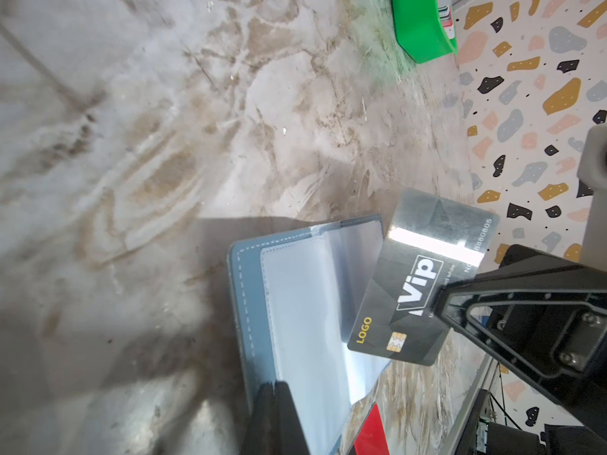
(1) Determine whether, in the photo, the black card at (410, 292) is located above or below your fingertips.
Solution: above
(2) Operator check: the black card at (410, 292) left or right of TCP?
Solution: right
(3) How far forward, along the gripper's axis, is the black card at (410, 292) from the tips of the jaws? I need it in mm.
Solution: 53
